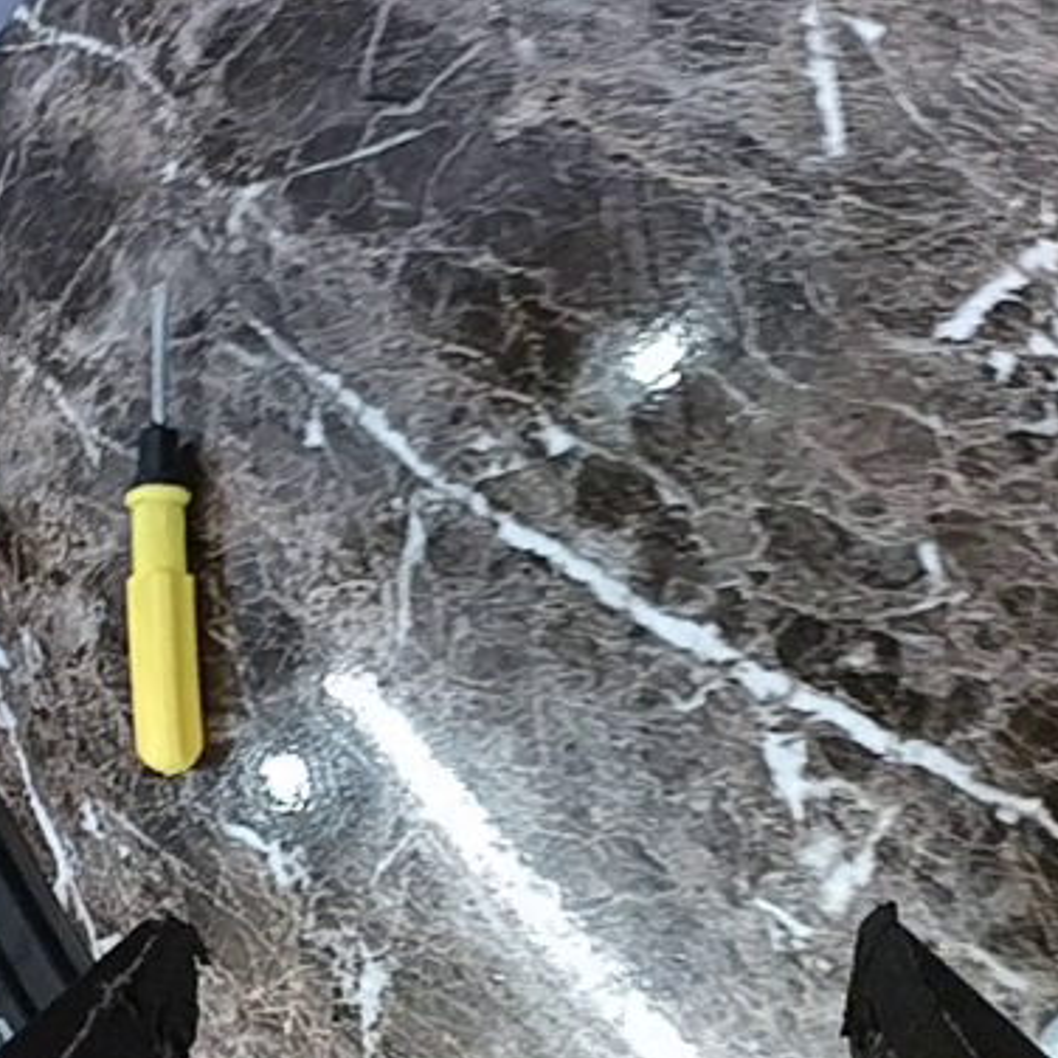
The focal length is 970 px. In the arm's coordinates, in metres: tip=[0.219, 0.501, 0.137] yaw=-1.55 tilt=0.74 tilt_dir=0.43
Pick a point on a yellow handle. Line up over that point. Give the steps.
Yellow handle: at (161, 589)
Spot straight below the gripper: (713, 836)
Gap right in the picture ≈ -0.148 m
Gap up in the picture ≈ 0.062 m
Picture right, in the arm's axes = (cos(yaw), sin(yaw)) = (cos(-1.55), sin(-1.55)) = (0.021, -1.000)
Picture up, in the arm's axes = (-sin(yaw), cos(yaw)) = (1.000, 0.021)
Move = gap right · picture right + gap up · picture up = -0.148 · (0.021, -1.000) + 0.062 · (1.000, 0.021) = (0.059, 0.149) m
Goal = tip + move = (0.219, 0.501) + (0.059, 0.149) = (0.278, 0.650) m
Length of the move = √(0.059² + 0.149²) = 0.160 m
Already lined up (within 0.02 m)? 0.160 ≥ 0.02, so no
